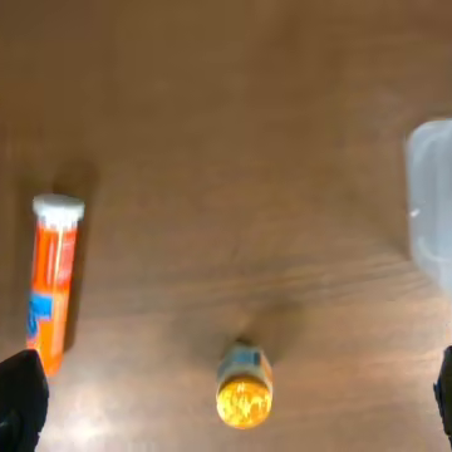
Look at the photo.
Lateral offset, tool tip to the orange tube?
[A] left: 14.3 cm
[B] right: 14.3 cm
A
How far does the TCP still need to travel forward to reach the level of the orange tube?
[A] 18.0 cm
[B] 34.9 cm
[C] 9.3 cm
A
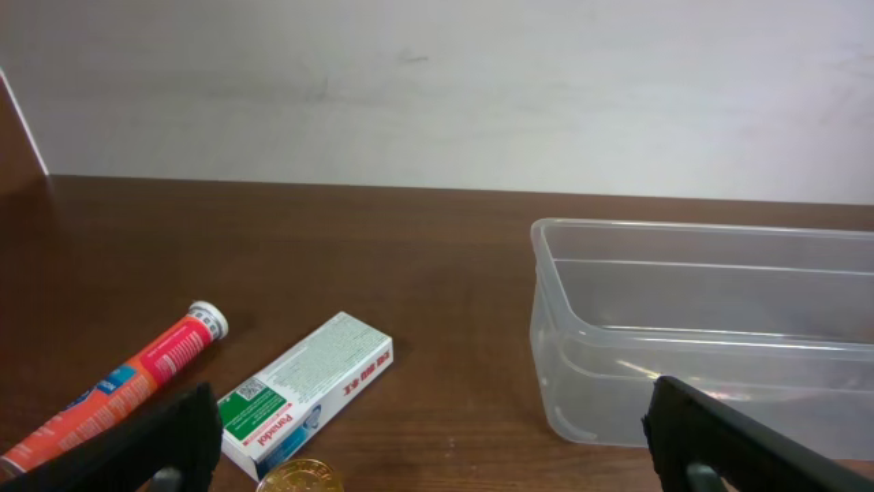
Lateral offset, tool tip to the box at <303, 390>?
[A] left: 8.5 cm
[B] right: 8.5 cm
A
How far does the TCP still need to travel forward to reach the level of the box?
[A] 27.5 cm
[B] 14.0 cm
B
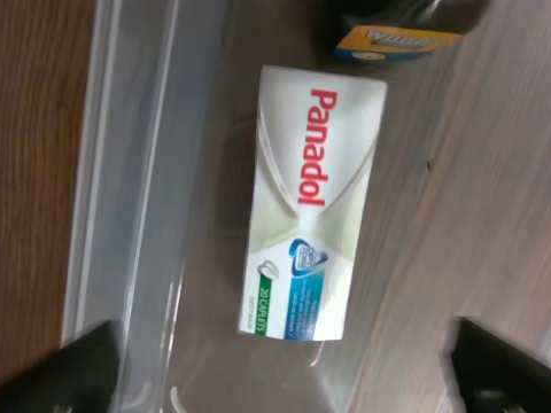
Lateral offset, tool tip to the box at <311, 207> (cm)?
right: 1.0 cm
How far does the TCP still need to travel forward to reach the level of the box?
[A] 3.8 cm
[B] 1.9 cm
[C] 7.6 cm
C
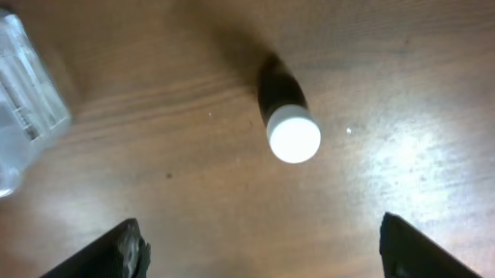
Lateral offset, tool tip to the small dark bottle at <287, 122>?
[A] left: 2.1 cm
[B] right: 2.1 cm
B
How far does the TCP still need to travel forward to reach the level of the small dark bottle at <287, 122>?
[A] 54.4 cm
[B] 16.0 cm
[C] 29.5 cm
[D] 8.7 cm
D
